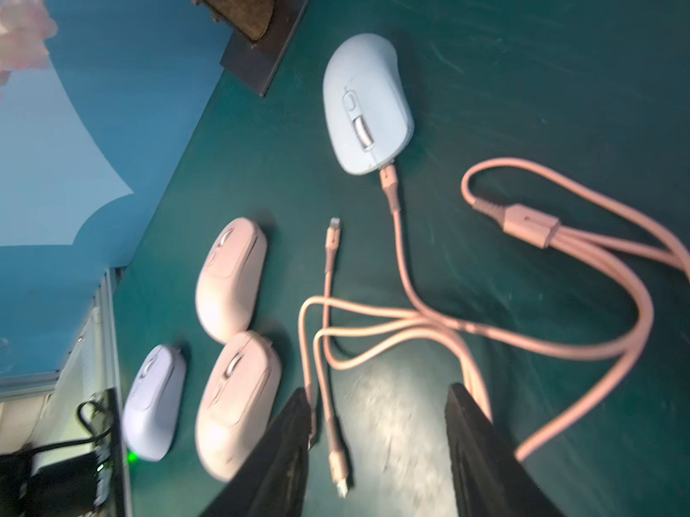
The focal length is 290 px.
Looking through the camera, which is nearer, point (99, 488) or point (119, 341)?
point (99, 488)

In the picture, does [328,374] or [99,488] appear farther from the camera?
[99,488]

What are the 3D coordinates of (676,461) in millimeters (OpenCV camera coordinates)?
(123, 71, 101)

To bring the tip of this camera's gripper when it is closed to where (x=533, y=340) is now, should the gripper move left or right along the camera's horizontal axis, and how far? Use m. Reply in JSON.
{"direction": "right", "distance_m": 0.080}

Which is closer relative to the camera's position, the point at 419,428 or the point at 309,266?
the point at 419,428

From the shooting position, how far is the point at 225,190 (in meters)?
0.35

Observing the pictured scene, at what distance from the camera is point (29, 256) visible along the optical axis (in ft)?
1.68

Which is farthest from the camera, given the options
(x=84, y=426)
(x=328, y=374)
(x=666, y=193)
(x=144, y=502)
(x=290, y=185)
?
(x=84, y=426)

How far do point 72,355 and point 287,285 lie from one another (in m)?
0.63

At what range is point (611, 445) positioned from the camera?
0.11 metres

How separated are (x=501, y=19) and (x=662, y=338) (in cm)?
18.1

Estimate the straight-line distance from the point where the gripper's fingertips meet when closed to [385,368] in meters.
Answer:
0.09

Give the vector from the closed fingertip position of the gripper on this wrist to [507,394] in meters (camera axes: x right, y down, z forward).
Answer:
(0.071, 0.017, 0.042)

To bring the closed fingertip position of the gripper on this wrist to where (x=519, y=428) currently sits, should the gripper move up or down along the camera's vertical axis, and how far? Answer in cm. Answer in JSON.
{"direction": "down", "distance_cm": 3.0}

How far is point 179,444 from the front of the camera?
334 millimetres

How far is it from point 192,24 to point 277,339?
0.41m

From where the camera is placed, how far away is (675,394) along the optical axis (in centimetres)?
10.2

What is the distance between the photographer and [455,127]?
17.5 cm

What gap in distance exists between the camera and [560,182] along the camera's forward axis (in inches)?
5.21

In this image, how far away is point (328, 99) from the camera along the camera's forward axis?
0.21 meters

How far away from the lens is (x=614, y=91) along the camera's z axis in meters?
0.12

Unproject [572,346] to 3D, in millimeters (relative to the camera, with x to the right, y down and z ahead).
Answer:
(103, 37, 124)

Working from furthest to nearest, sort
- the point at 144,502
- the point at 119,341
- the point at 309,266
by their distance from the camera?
1. the point at 119,341
2. the point at 144,502
3. the point at 309,266

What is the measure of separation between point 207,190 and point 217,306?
18.0 centimetres

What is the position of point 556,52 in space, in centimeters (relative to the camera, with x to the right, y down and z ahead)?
(11.5, -10.4, 14.2)

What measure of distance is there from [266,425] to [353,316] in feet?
0.39

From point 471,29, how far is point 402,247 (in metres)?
0.14
